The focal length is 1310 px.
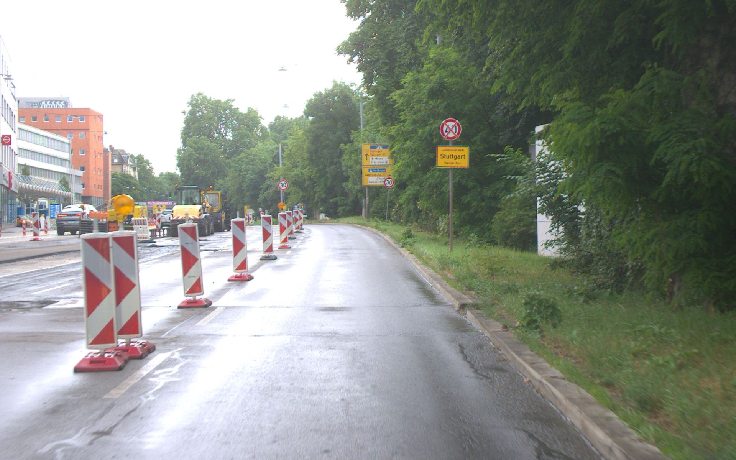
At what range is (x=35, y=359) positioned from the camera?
12.9 meters

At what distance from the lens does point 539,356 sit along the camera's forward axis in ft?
41.2

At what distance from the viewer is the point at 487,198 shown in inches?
1852

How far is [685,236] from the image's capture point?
15.6 metres

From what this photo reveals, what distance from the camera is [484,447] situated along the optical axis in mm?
8526

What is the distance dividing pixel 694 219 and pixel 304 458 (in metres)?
8.86

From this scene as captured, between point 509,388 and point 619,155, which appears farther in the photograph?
point 619,155

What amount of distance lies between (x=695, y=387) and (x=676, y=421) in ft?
4.25

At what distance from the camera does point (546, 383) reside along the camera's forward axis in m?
11.0

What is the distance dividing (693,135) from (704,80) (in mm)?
2938

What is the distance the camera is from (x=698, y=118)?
14.9 m

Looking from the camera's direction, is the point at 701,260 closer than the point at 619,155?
No

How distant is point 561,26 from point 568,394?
10.1 meters

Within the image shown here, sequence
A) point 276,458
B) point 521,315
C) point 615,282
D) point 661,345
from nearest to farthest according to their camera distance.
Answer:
point 276,458 < point 661,345 < point 521,315 < point 615,282

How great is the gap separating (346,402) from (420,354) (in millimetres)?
3199

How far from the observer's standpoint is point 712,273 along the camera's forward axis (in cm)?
1606

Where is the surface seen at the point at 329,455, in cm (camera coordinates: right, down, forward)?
(-22, 142, 816)

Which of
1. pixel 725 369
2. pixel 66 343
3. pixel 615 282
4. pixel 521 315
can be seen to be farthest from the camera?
pixel 615 282

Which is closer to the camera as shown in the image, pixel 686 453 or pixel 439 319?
pixel 686 453

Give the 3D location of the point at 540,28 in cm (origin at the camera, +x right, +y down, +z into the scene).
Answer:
(285, -318, 2140)

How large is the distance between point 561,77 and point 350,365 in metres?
6.98

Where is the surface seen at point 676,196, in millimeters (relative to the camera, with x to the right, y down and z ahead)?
(3699, -347, 15641)

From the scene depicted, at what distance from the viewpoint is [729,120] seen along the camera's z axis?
663 inches
